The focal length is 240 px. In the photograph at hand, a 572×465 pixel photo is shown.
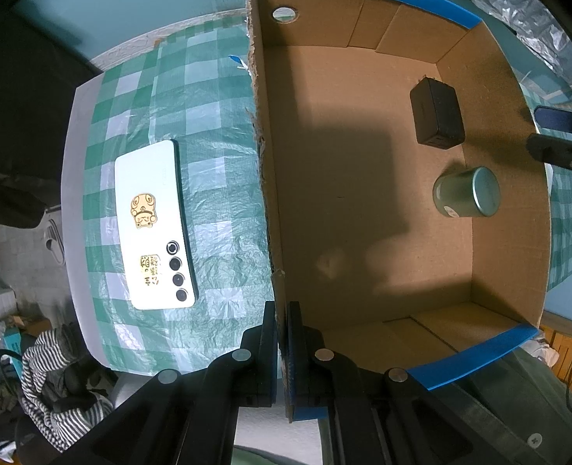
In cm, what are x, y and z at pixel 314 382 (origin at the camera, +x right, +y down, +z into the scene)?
(1.0, 5.0, 6.8)

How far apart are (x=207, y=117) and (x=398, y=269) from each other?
0.23m

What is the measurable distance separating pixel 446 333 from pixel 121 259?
0.32m

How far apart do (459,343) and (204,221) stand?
0.802 feet

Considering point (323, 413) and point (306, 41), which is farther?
point (306, 41)

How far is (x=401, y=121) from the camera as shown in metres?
0.20

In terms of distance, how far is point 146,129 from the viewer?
0.20m

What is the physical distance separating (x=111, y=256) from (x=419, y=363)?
0.975 feet

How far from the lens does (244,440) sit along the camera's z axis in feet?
1.33

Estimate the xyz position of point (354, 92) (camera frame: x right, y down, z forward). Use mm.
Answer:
(70, -141, 203)

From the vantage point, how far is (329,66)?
202 mm

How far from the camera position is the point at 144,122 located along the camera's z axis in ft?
0.65

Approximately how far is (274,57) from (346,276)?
0.23 metres

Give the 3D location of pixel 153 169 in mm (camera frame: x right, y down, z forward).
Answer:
(-125, -61, 197)

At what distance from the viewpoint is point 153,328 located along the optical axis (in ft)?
0.67

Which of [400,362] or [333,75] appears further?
[333,75]

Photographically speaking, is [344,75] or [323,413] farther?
[344,75]

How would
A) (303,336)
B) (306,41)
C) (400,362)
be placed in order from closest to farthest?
(303,336) < (400,362) < (306,41)

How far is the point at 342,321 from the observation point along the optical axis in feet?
0.68

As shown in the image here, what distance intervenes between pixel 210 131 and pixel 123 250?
14.5cm

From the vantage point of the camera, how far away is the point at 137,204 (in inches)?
7.75

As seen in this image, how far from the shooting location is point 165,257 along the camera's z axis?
19.9 cm

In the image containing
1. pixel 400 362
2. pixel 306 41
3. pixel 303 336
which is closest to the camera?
pixel 303 336
